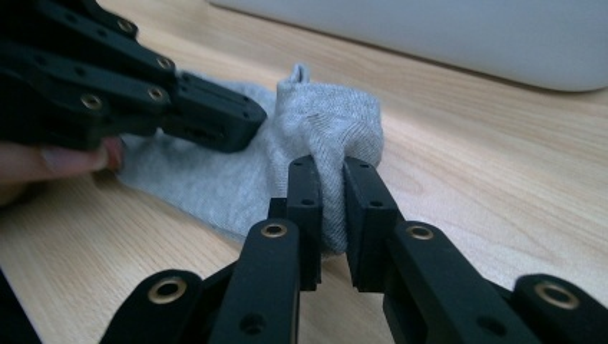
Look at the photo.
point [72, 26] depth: 11 cm.
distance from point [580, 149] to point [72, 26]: 21 cm.
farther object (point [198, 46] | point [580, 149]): Point [198, 46].
